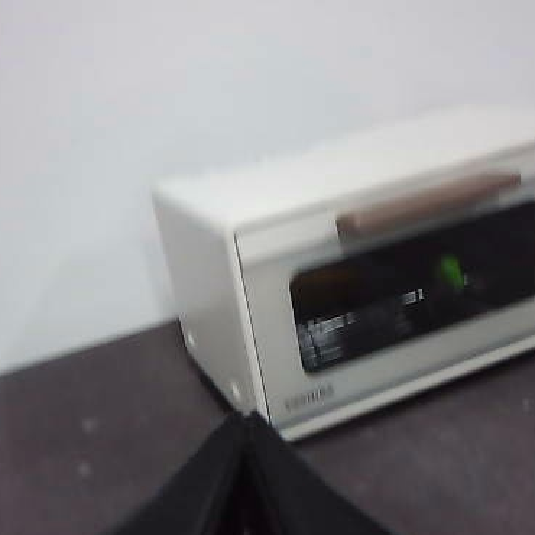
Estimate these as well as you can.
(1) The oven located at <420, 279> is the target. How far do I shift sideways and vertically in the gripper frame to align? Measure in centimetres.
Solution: 13.6 centimetres right, then 9.2 centimetres down.
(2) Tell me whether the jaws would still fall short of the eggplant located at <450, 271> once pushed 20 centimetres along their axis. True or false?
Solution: True.
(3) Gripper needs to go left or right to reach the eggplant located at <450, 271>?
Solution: Right.
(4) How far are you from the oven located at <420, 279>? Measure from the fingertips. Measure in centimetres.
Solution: 41.4 centimetres.
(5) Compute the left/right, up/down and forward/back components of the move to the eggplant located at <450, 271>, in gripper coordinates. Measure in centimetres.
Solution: 16.2 centimetres right, then 8.8 centimetres down, then 39.0 centimetres forward.
